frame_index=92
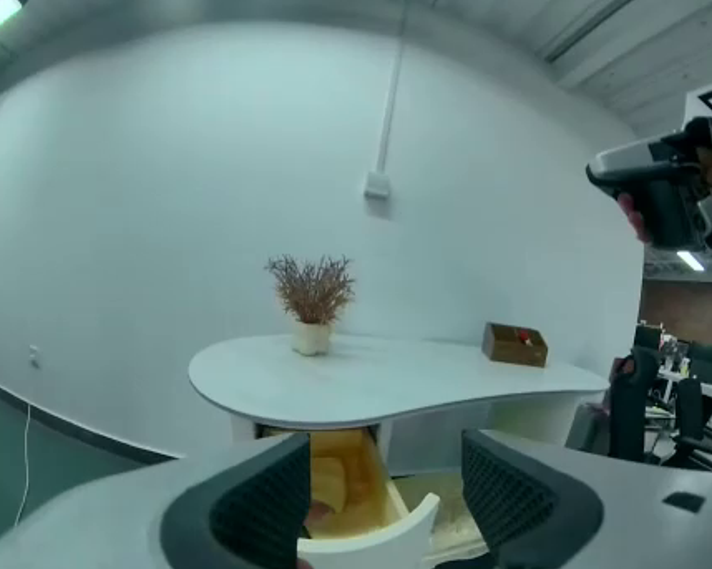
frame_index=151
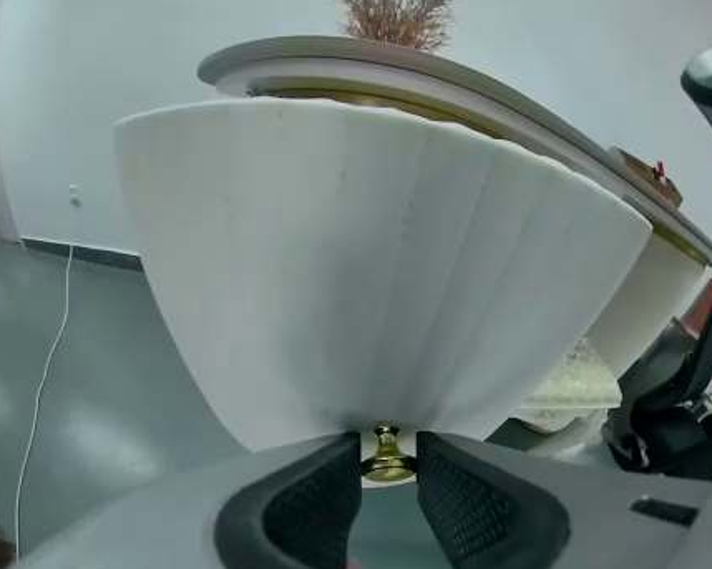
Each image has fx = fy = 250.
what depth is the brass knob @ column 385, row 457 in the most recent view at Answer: ~10 cm
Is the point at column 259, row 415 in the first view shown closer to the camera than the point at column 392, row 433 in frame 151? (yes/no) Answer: no
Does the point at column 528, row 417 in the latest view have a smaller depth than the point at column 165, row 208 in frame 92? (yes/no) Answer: yes
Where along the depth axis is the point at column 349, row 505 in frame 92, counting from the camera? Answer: ~39 cm
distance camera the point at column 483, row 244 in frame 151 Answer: ~8 cm
